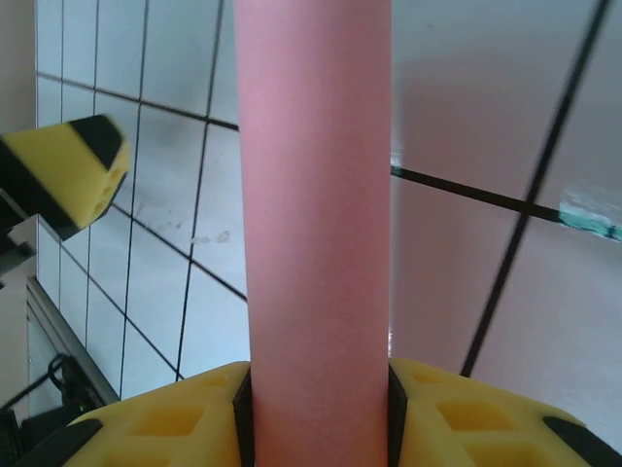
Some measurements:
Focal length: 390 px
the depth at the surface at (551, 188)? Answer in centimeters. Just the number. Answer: 12.7
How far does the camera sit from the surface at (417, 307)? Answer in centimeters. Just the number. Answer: 16.3
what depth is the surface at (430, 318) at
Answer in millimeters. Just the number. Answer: 160
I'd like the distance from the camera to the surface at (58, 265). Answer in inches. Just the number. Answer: 20.0
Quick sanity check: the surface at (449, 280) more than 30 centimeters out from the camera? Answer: No.
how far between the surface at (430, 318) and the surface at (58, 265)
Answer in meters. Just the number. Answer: 0.520
